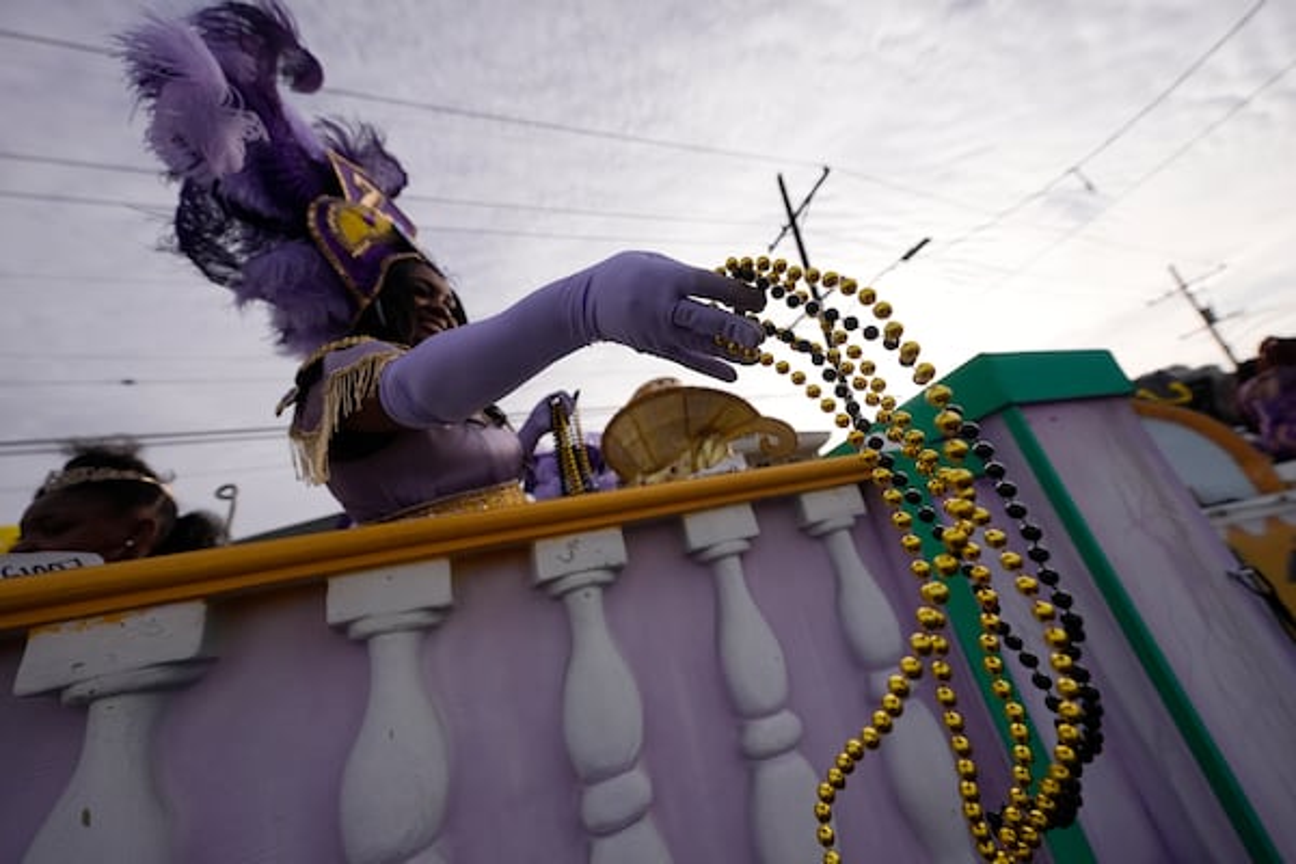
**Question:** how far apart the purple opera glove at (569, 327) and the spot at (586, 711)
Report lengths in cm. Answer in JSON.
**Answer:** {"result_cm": 39.7}

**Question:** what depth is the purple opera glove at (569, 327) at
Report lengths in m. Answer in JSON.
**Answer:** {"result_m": 0.662}

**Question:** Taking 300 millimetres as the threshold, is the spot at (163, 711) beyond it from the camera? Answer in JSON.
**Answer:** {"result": true}

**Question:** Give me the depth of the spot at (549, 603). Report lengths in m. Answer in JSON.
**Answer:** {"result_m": 0.591}

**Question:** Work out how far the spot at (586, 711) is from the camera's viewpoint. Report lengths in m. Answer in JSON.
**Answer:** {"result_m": 0.545}

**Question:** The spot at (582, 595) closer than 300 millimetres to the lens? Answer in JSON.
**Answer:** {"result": false}

